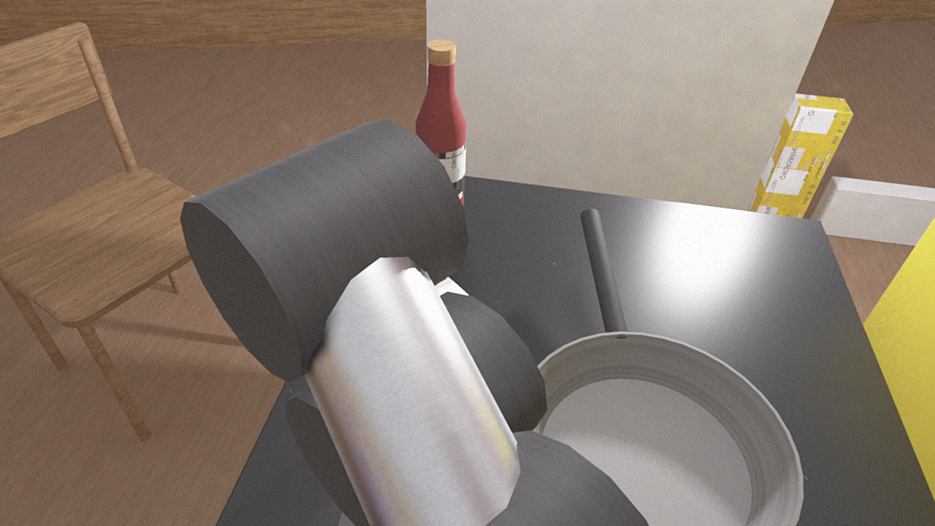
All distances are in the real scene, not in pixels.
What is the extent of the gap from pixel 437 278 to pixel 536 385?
84 millimetres

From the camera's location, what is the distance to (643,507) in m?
0.530

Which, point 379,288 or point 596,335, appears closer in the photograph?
point 379,288

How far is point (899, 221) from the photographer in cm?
223.6

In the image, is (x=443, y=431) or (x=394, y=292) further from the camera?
(x=394, y=292)

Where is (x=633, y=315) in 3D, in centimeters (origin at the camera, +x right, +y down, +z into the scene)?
(18.7, 6.0, 70.3)

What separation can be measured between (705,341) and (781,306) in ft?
0.388

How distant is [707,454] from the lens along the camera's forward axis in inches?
22.42

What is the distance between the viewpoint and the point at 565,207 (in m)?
0.852

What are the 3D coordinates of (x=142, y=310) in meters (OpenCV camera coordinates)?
(-1.001, 0.145, 1.926)

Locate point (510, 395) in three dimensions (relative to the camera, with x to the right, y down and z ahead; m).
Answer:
(0.024, 0.074, 0.350)

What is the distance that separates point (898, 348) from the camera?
0.869 metres

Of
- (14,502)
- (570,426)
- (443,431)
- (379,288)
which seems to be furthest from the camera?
(14,502)

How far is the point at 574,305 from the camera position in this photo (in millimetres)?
712

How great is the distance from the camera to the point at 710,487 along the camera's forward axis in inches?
21.47

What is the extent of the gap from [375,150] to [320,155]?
0.093 ft

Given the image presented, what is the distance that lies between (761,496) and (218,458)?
138.3cm

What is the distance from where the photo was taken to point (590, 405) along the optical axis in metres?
0.605

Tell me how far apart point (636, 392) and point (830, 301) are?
0.294m

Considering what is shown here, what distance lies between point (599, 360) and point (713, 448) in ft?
0.424

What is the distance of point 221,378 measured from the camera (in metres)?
1.746

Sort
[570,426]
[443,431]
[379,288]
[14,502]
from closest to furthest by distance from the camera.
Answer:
[443,431] → [379,288] → [570,426] → [14,502]

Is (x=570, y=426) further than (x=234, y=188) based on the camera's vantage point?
Yes
